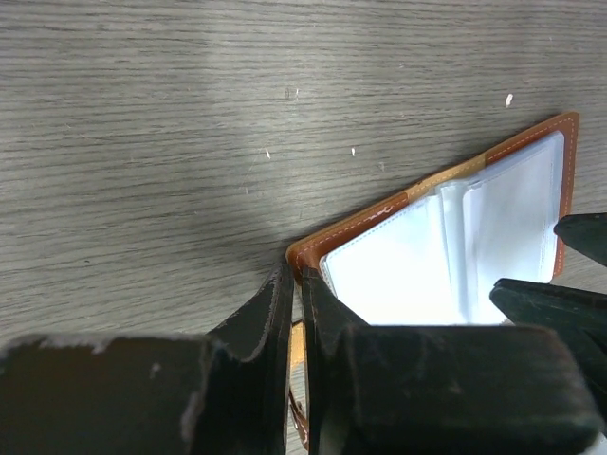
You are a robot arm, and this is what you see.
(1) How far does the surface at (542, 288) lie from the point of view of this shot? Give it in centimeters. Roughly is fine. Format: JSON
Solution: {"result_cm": 15}
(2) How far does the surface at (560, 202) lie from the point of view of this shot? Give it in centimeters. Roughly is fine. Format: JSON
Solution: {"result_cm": 20}
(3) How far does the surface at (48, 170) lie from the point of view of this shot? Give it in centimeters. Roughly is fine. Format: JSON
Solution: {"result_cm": 11}
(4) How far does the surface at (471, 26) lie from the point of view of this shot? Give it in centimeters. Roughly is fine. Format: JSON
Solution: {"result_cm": 14}
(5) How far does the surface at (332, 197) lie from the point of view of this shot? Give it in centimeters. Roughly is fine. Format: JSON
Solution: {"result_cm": 15}
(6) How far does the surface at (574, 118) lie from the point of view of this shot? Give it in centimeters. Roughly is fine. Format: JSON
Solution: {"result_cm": 18}
